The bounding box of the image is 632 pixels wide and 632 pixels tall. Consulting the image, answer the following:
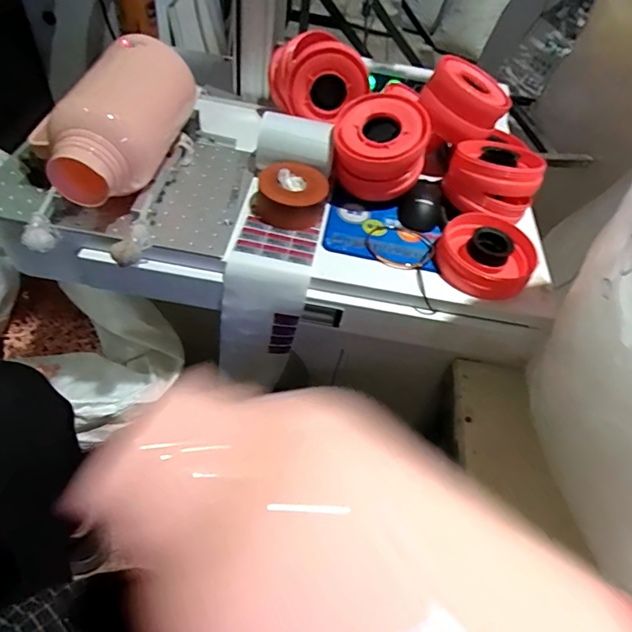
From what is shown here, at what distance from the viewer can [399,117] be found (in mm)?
639

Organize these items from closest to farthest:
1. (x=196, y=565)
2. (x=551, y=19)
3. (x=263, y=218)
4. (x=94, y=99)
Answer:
(x=196, y=565) → (x=94, y=99) → (x=263, y=218) → (x=551, y=19)

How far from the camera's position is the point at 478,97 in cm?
69.6

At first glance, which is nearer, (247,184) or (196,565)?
(196,565)

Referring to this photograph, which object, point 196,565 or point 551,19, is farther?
point 551,19

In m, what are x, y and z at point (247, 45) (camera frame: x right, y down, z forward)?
(-0.113, -0.442, 0.760)

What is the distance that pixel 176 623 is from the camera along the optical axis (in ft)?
0.551

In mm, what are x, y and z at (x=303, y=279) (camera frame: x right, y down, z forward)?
(-16, -47, 591)

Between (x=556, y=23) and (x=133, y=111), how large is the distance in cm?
152.6

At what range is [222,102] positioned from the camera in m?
0.745

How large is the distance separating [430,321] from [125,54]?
49.0cm

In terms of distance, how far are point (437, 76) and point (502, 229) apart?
264mm

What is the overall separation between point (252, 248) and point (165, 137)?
0.605 feet

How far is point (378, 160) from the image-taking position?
24.29 inches

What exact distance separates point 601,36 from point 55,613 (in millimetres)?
1610

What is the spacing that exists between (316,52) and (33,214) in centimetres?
42.6

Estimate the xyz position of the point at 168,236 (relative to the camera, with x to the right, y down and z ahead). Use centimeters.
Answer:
(-19.0, -10.3, 59.8)

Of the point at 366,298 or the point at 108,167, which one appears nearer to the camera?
the point at 108,167

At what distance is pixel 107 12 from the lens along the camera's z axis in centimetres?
85.9

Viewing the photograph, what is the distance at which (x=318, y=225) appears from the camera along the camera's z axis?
64.0 centimetres

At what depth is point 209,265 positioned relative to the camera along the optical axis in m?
0.596

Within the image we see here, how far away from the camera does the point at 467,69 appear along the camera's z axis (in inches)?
27.42

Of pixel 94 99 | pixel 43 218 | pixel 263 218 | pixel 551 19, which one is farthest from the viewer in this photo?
pixel 551 19
